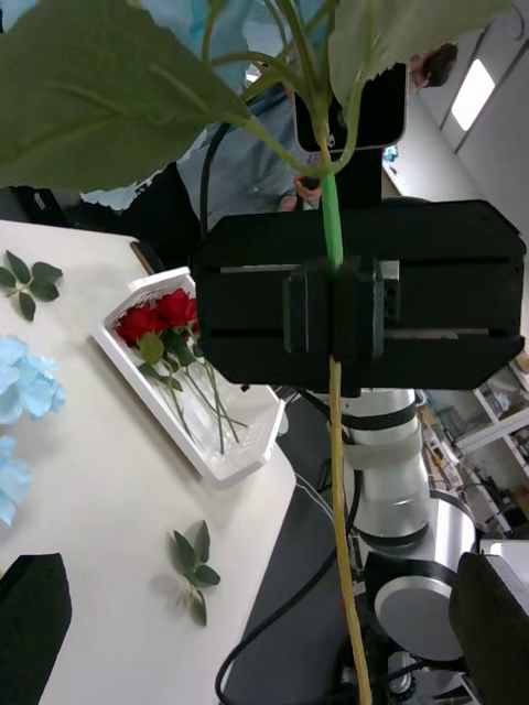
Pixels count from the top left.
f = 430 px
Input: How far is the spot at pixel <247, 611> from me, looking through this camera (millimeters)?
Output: 658
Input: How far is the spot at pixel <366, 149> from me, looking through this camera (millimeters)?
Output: 175
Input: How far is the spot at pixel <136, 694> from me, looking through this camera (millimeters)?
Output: 445
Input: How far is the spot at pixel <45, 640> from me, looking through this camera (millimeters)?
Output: 92
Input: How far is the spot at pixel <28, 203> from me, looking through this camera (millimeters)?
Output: 2037
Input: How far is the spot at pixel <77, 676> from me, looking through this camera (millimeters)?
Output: 407
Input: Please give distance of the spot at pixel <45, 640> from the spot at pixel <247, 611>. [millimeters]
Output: 658
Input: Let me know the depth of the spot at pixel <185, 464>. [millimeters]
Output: 734
